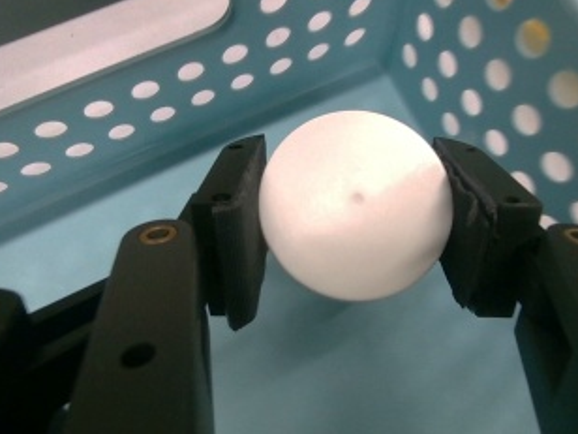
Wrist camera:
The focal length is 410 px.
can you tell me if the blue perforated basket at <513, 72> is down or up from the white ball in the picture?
up
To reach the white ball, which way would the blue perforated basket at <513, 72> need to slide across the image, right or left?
left
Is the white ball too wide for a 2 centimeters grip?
Yes
